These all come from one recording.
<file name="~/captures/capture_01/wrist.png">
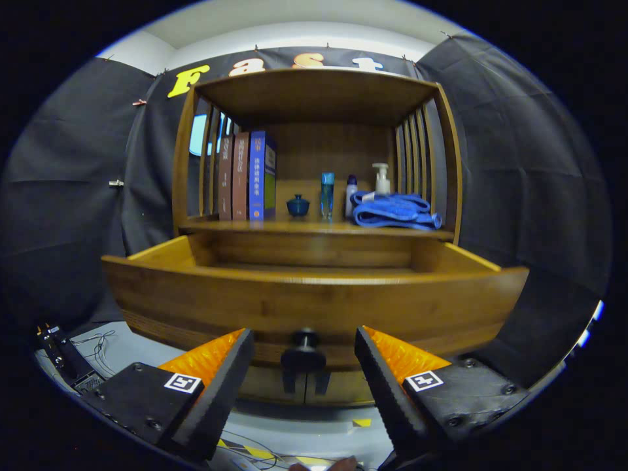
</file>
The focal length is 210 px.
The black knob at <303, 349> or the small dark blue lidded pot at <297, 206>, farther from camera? The small dark blue lidded pot
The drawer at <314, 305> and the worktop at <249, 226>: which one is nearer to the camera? The drawer
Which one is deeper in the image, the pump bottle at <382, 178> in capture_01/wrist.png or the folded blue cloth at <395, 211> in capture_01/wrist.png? The pump bottle
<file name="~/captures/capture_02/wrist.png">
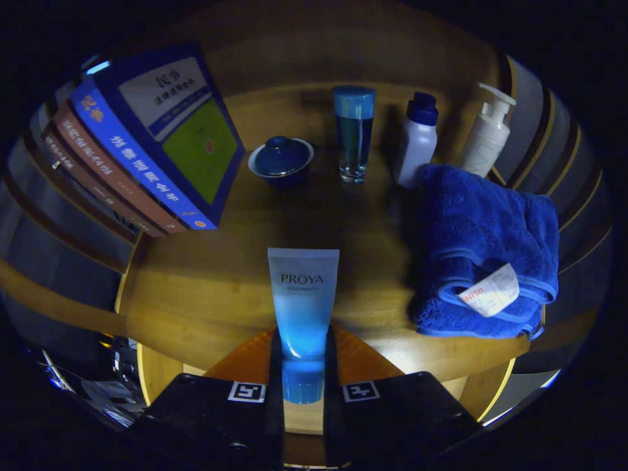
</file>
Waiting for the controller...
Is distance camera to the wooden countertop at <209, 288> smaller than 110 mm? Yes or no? No
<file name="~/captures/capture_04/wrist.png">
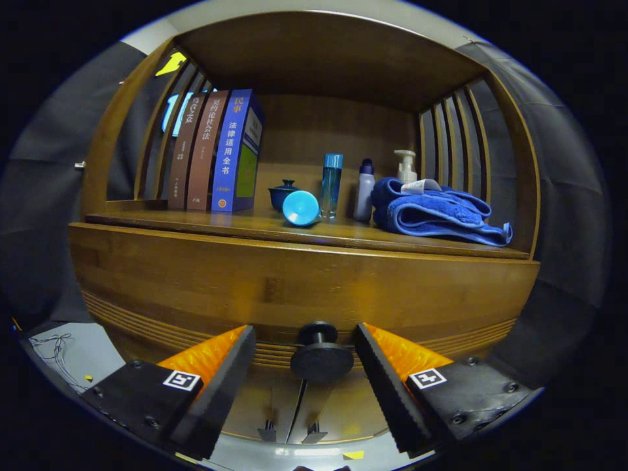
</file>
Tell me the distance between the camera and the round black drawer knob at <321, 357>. 112 mm
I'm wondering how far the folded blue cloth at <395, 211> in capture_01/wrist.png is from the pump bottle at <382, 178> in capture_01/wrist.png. 235 mm
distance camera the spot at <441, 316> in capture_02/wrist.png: 118 mm
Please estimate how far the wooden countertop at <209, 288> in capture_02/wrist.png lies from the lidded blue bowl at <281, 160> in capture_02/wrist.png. 147 mm
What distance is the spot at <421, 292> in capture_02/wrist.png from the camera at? 144 mm
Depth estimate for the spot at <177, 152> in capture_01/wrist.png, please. 321 mm
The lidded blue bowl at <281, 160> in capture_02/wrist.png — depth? 183 mm
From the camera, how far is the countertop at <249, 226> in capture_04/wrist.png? 161 mm
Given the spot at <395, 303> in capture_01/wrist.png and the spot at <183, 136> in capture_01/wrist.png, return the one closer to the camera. The spot at <395, 303> in capture_01/wrist.png
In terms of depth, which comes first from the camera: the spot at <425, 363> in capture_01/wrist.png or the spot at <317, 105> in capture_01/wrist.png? The spot at <425, 363> in capture_01/wrist.png
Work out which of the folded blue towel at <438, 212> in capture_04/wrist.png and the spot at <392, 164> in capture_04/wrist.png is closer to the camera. The folded blue towel at <438, 212> in capture_04/wrist.png
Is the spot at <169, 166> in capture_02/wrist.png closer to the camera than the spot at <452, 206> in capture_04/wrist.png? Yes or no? Yes
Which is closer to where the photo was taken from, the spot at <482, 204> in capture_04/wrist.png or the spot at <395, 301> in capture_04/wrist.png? The spot at <395, 301> in capture_04/wrist.png
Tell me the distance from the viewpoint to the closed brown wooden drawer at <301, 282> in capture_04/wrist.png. 139 mm
